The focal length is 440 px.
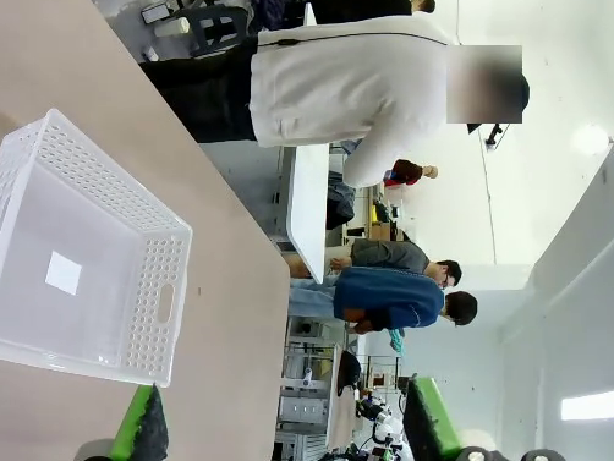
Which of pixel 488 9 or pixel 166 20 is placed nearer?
pixel 166 20

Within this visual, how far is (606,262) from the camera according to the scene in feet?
7.82

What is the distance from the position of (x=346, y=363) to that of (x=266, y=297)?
1967mm

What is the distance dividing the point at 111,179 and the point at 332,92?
2.134 ft

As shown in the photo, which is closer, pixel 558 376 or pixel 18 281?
pixel 18 281

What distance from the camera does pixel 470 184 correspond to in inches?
160.26

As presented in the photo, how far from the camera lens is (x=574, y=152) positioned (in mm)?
3635

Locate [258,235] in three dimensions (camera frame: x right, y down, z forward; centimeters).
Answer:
(-11.4, 1.1, 104.5)

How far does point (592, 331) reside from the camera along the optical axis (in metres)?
2.48

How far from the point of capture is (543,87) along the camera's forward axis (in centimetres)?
367.3

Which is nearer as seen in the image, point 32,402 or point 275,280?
point 32,402

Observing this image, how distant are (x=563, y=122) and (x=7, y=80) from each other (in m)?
4.37

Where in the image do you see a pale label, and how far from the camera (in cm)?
(61,273), 42.2 cm

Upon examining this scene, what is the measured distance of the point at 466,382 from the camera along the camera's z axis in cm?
429.4

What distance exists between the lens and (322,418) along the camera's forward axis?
9.353 feet

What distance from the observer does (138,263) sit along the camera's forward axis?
1.831ft

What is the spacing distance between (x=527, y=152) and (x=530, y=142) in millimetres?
97

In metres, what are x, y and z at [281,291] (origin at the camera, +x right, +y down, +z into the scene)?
(-0.068, 0.168, 1.212)
